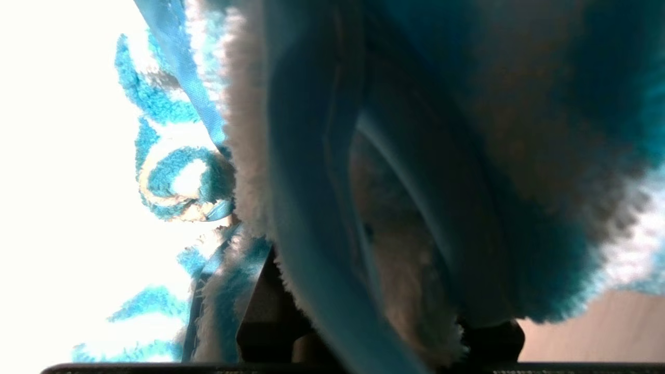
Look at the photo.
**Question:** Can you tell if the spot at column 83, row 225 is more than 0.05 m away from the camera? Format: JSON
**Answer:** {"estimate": true}

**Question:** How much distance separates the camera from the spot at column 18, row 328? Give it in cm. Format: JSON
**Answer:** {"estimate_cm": 14.4}

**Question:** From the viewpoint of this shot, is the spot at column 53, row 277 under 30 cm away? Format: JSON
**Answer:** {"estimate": true}

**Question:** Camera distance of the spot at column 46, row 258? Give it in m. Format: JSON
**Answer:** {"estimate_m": 0.137}

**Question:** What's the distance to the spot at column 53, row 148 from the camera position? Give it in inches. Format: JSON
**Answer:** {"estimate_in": 4.6}

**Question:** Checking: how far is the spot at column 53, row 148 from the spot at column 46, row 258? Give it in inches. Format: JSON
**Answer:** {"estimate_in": 2.1}

